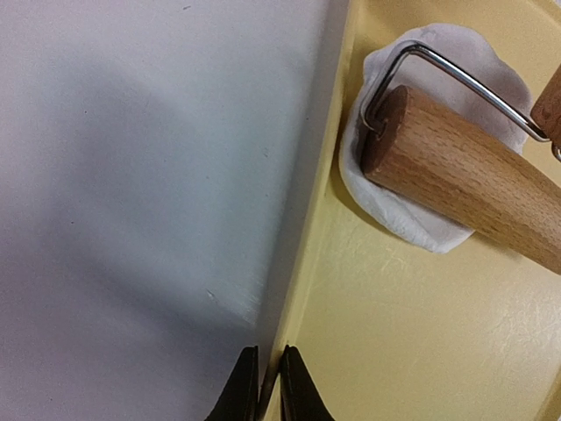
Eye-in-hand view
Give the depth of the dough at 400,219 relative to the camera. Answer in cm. 9.2 cm.
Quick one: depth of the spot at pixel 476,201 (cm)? 7.6 cm.
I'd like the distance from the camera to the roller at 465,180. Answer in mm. 74 mm.
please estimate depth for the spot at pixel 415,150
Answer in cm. 7.4 cm.
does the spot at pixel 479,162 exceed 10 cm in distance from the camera No.
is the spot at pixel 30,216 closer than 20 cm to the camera Yes.
